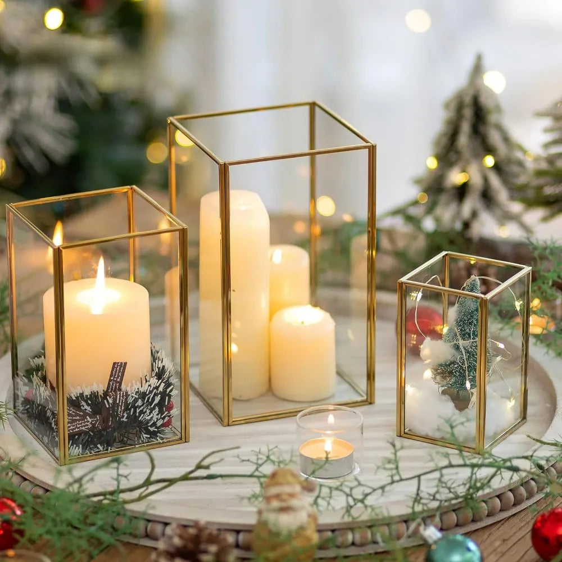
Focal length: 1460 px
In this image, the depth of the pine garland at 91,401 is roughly 102.8 cm.
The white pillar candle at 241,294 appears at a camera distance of 111.1 cm.
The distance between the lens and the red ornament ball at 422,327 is 106.2 cm.
